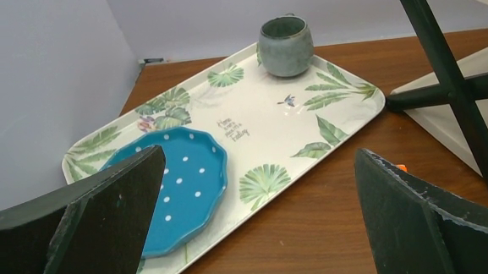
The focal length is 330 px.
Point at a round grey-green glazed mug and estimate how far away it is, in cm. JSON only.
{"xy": [286, 45], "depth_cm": 53.6}
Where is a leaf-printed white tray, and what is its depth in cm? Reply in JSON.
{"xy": [276, 125], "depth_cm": 50.8}
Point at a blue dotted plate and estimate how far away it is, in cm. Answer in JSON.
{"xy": [194, 183], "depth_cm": 43.3}
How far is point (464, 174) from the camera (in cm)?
40.8
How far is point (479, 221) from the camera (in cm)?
7.0
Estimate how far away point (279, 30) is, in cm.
58.1
